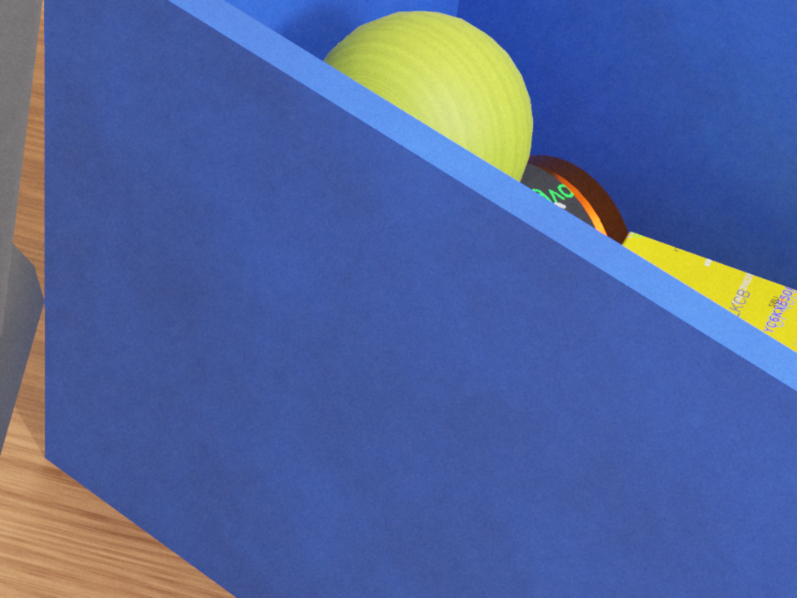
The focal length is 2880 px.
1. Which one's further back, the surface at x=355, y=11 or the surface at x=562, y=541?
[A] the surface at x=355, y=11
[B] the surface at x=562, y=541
[A]
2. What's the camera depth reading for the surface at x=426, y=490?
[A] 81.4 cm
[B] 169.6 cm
[A]
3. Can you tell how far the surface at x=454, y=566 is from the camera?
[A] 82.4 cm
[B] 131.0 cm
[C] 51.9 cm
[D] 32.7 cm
[A]
